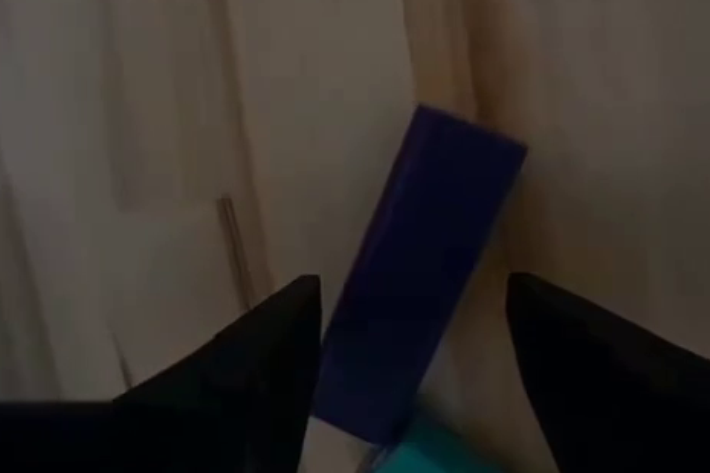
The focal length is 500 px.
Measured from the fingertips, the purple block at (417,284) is 0.1 inches away.
